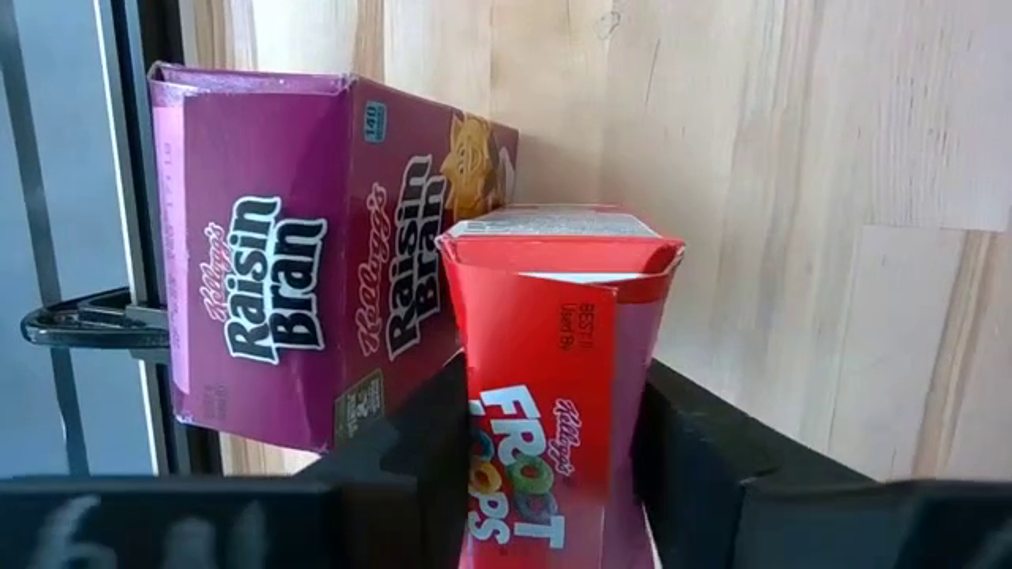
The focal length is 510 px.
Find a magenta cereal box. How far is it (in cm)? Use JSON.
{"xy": [321, 168], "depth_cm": 8.7}
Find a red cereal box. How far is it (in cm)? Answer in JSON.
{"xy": [560, 269], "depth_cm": 7.9}
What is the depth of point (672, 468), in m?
0.079
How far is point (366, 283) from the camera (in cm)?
9.9
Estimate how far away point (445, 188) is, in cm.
12.9
